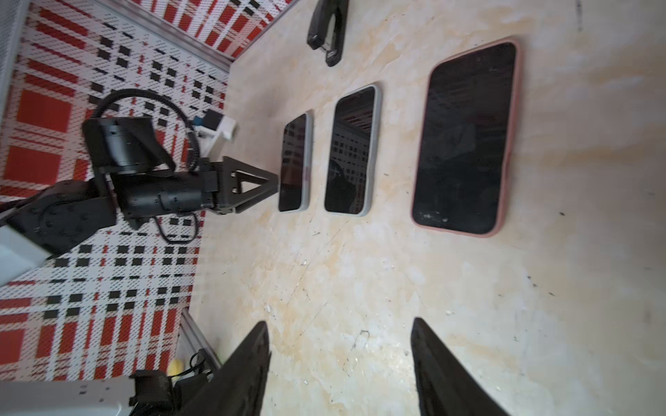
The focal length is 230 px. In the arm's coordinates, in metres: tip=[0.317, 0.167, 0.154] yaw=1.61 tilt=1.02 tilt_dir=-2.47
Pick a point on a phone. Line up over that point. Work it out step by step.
Phone: at (352, 156)
Where the gripper would land: (455, 304)
Error right in the picture ~ -0.093 m
Error up in the picture ~ 0.155 m
Picture right, in the arm's axes = (cos(yaw), sin(yaw)) = (cos(1.61), sin(1.61)) = (-0.039, 0.999)
Picture up, in the arm's axes = (-sin(yaw), cos(yaw)) = (-0.999, -0.039)
Move = error right * picture right + error up * picture up = -0.093 * (-0.039, 0.999) + 0.155 * (-0.999, -0.039) = (-0.151, -0.099) m
New position = tip + move = (0.317, 0.167) + (-0.151, -0.099) = (0.166, 0.068) m
Length of the move = sqrt((-0.151)**2 + (-0.099)**2) = 0.181 m
Lined up before moving (within 0.02 m)? 0.181 >= 0.02, so no
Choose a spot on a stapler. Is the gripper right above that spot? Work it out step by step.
Stapler: at (327, 32)
Where the gripper would land: (455, 304)
Error right in the picture ~ -0.107 m
Error up in the picture ~ 0.327 m
Picture right, in the arm's axes = (cos(yaw), sin(yaw)) = (cos(1.61), sin(1.61)) = (-0.039, 0.999)
Picture up, in the arm's axes = (-sin(yaw), cos(yaw)) = (-0.999, -0.039)
Move = error right * picture right + error up * picture up = -0.107 * (-0.039, 0.999) + 0.327 * (-0.999, -0.039) = (-0.323, -0.120) m
New position = tip + move = (0.317, 0.167) + (-0.323, -0.120) = (-0.006, 0.047) m
Length of the move = sqrt((-0.323)**2 + (-0.120)**2) = 0.345 m
Lined up (within 0.02 m)? 0.345 >= 0.02, so no
